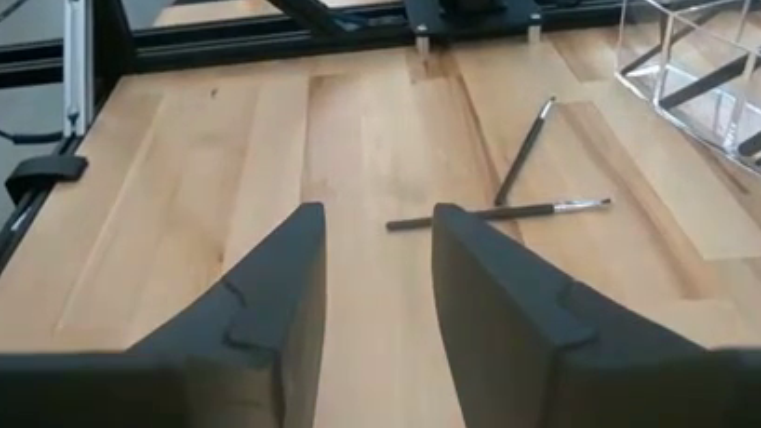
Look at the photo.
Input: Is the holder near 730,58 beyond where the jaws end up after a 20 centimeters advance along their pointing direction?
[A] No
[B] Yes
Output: B
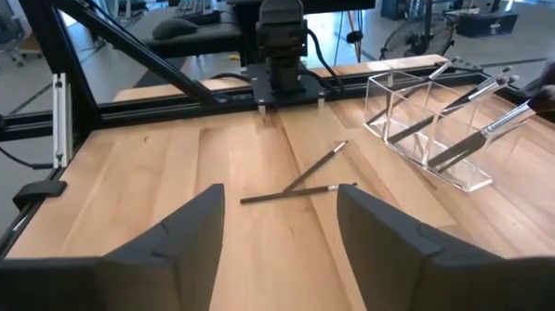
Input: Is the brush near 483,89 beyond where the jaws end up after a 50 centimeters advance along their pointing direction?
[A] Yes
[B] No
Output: B
